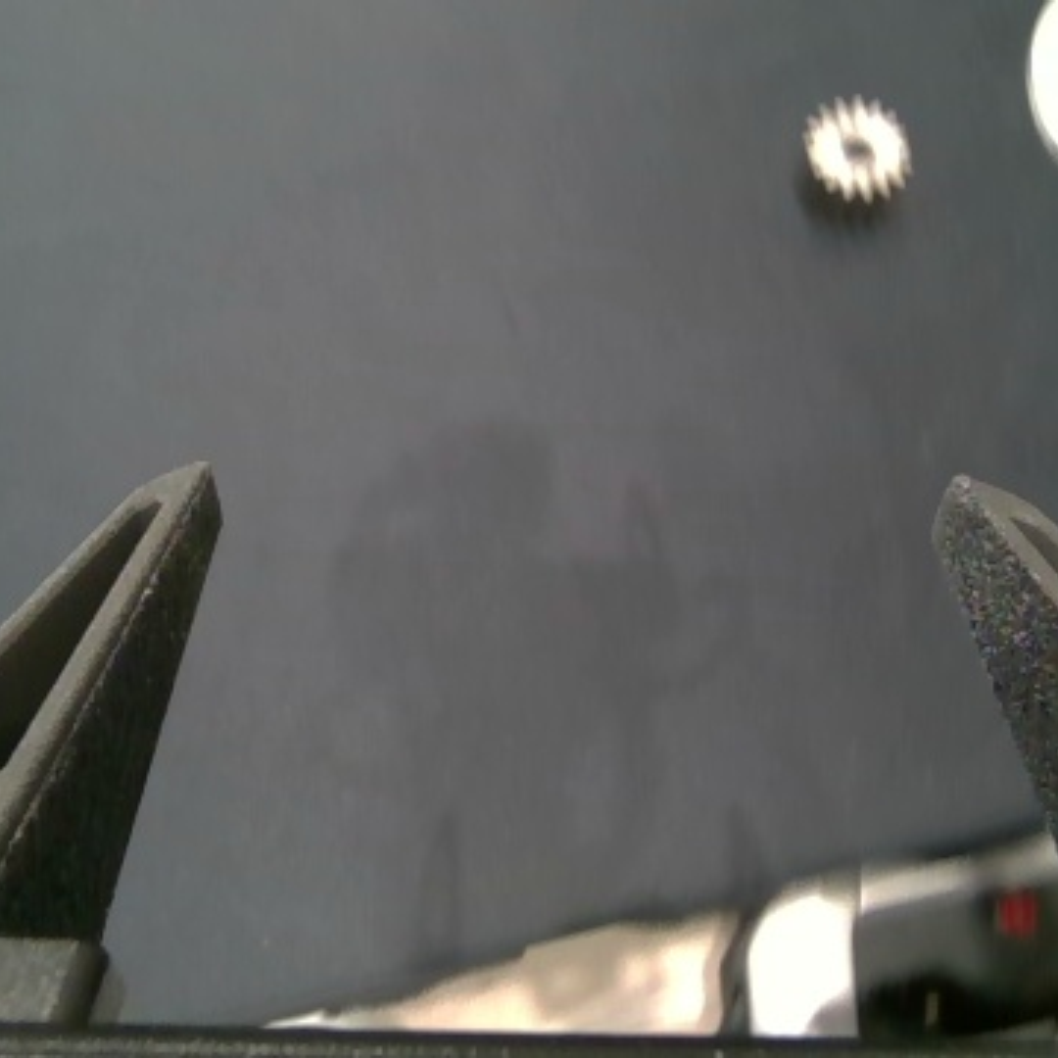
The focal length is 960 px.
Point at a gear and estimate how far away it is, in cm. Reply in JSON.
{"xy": [856, 133], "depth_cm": 40.6}
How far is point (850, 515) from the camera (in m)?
0.378
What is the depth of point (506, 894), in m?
0.343
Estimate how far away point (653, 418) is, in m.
0.399
